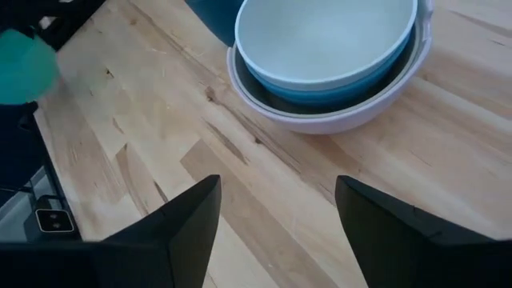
[request] how much left or right till im lined up with the light blue bowl located at <344, 94>
Give it in centimetres.
[reply] right: 5.8 cm
[request] How far must the jaws travel forward to reach the level of the large bowl located at <310, 121> (centimetres)?
[reply] approx. 11.0 cm
[request] Does the ray from the fingers go within 2.3 cm of the large bowl located at <310, 121>? Yes or no?
[reply] no
[request] According to the camera on the gripper, do we move up or down to point at the light blue bowl located at <344, 94>?
[reply] up
